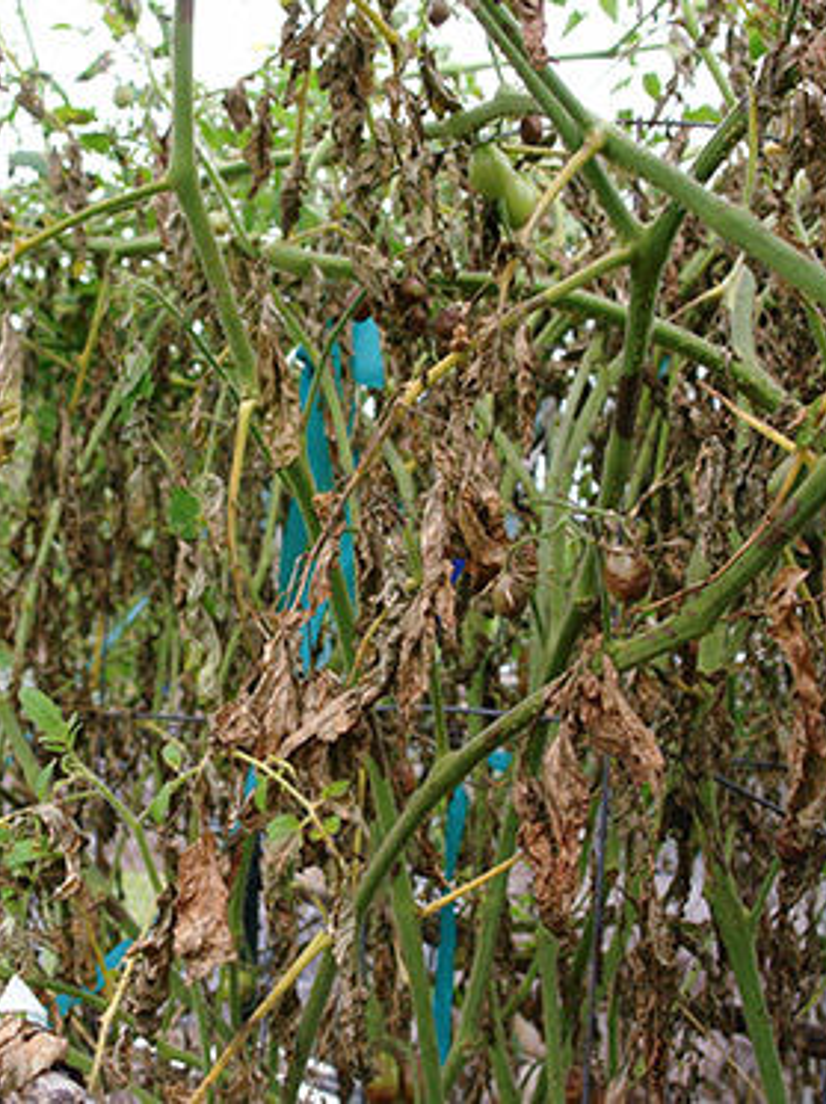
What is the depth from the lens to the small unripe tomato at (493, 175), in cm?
90.4
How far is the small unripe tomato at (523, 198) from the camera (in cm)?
92.9
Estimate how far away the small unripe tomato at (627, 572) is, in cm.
76.8
